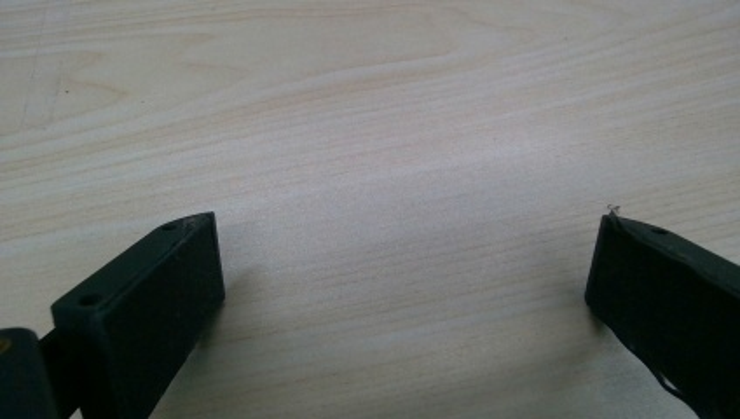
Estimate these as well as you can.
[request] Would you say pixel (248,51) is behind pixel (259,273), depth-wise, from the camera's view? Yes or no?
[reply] yes
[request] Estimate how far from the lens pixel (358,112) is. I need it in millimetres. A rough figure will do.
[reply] Close to 127mm.
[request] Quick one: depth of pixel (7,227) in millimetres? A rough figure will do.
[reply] Roughly 113mm from the viewpoint.
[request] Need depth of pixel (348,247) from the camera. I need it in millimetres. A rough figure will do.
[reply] 108mm from the camera.
